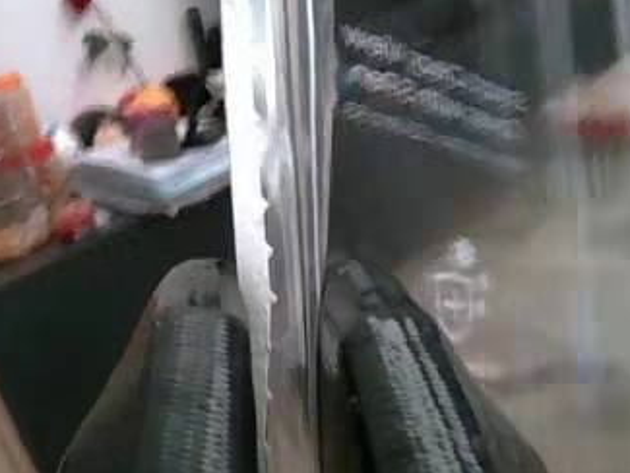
- Any idea how far pixel <411, 309> is from pixel <111, 208>, in cm?
= 113
- Depth of pixel <367, 349> from the viewer, in cm?
= 7
- So how far away from us is pixel <146, 138> in this picture, in cm?
= 114
- What's farther from the viewpoint: pixel <411, 309> or pixel <111, 208>?
= pixel <111, 208>
- From where this photo was taken, how far away is pixel <324, 404>, in cm?
= 8
- Determine the distance from pixel <367, 349> to pixel <324, 404>. Measure in cm.
= 1
- I want to know how far pixel <245, 433> is from the camera. Measure in cm.
= 7
